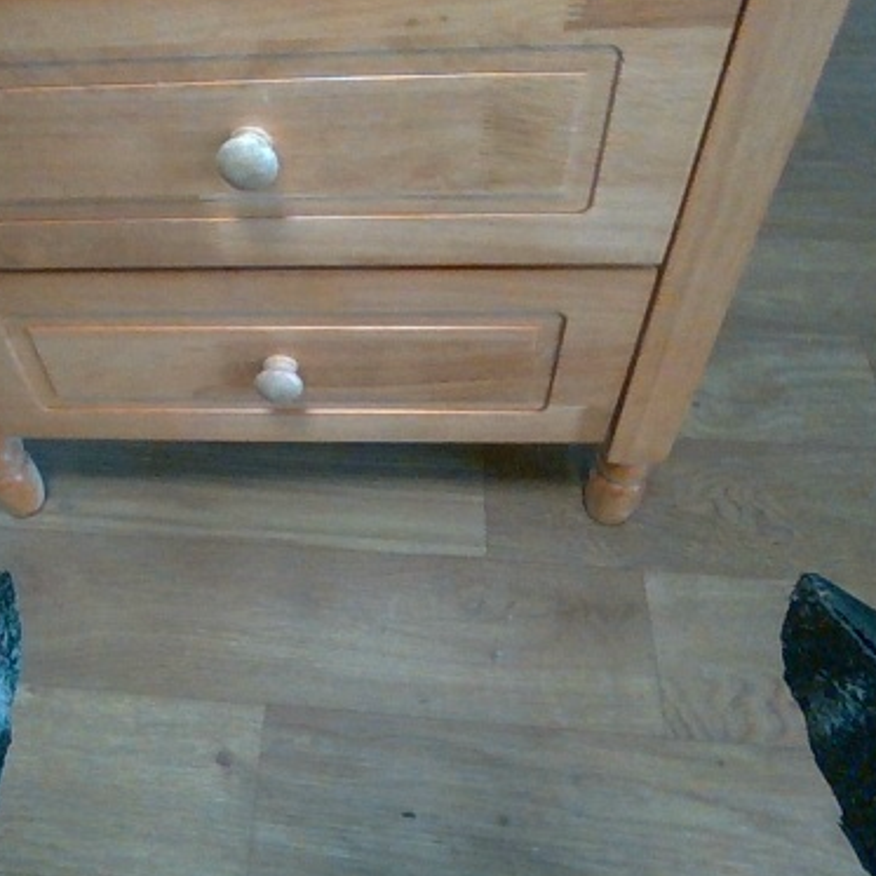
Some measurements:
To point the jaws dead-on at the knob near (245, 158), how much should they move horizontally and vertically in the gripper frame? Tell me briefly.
You'd move 3.4 centimetres left and 4.0 centimetres down.
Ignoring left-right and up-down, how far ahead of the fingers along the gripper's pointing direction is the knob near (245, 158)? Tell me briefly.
It's 30.0 centimetres.
